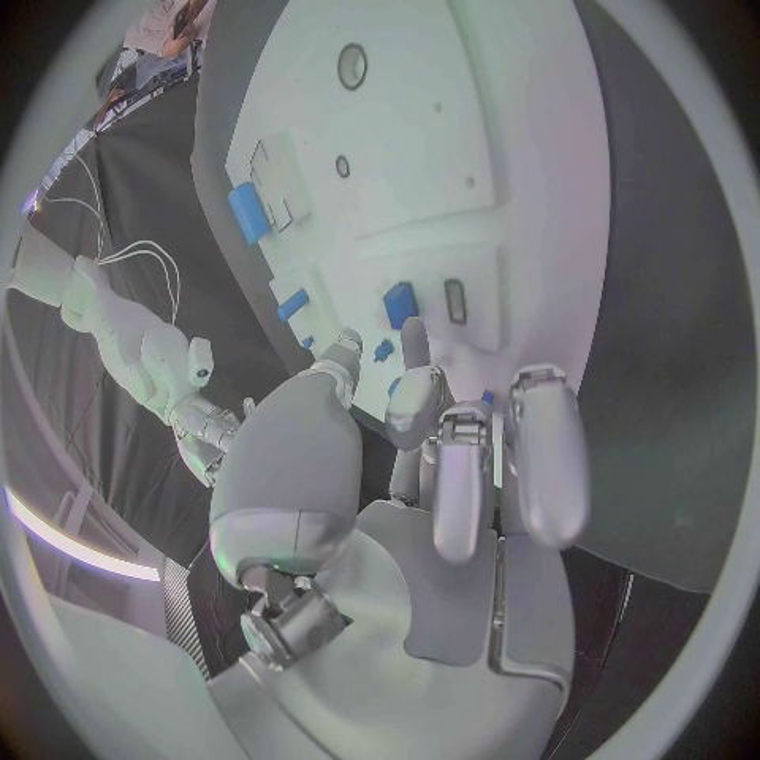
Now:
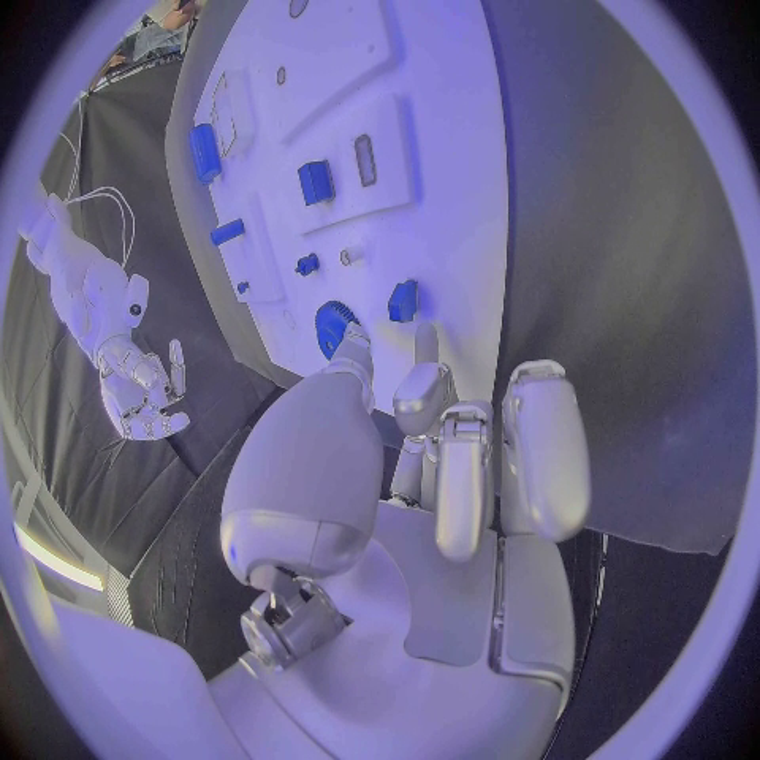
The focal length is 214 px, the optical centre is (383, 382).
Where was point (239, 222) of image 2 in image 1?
[303, 292]
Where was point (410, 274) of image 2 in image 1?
[488, 388]
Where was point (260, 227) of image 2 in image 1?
[325, 299]
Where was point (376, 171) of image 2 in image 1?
[466, 315]
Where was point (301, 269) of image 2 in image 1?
[379, 358]
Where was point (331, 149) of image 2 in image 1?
[417, 276]
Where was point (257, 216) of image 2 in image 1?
[320, 287]
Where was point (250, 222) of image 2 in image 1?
[314, 293]
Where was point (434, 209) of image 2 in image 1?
[518, 356]
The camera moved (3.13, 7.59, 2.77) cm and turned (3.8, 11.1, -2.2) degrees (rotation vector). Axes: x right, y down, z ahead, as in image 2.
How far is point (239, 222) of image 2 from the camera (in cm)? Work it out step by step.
In image 1: (303, 292)
Lens distortion: too large to triangulate
Depth ≈ 18.7 cm
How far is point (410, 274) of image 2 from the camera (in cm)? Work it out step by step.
In image 1: (488, 388)
Lens distortion: too large to triangulate
Depth ≈ 13.5 cm
